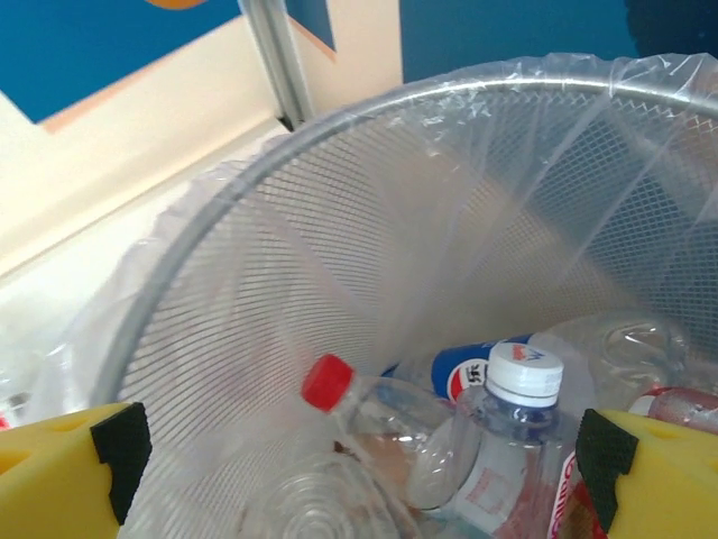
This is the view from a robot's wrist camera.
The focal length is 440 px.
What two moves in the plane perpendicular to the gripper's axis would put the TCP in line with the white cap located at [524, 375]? Right by 0.070 m and down by 0.053 m
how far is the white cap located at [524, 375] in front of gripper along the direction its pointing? 0.080 m
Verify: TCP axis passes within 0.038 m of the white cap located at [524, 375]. Nope
